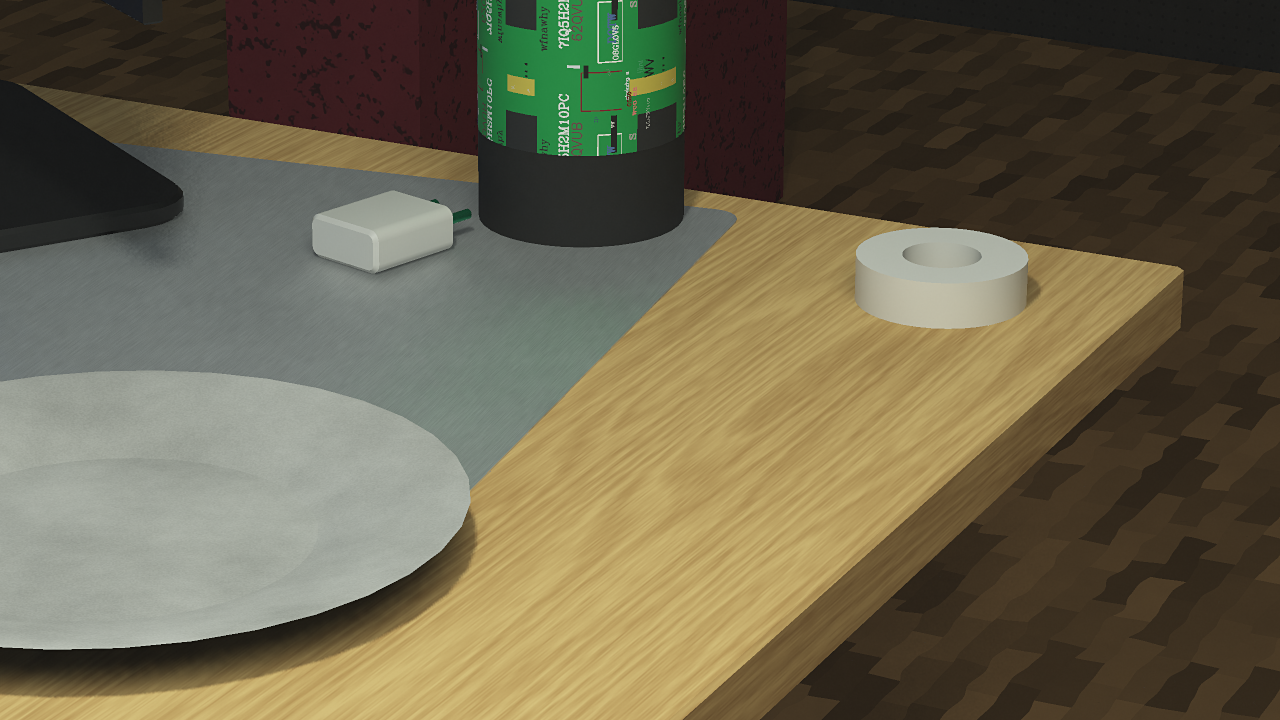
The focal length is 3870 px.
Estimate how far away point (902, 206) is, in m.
3.828
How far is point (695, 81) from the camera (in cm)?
360.8
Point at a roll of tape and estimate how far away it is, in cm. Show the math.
Position in the image: (941, 278)
Opposite edges: (855, 278), (1027, 278)
Size in pixels = 1027 − 855 = 172 px
Real size ≈ 6.8 cm
Distance = focal length × real size / size in pixels = 3870 × 6.8 / 172 = 153.0 cm
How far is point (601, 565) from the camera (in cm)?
130.8
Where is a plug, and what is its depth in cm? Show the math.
Position in the image: (384, 231)
Opposite edges: (316, 252), (449, 210)
Size in pixels = √((449 − 316)² + (252 − 210)²) = 139 px
Real size ≈ 5.7 cm
Distance = focal length × real size / size in pixels = 3870 × 5.7 / 139 = 158.7 cm
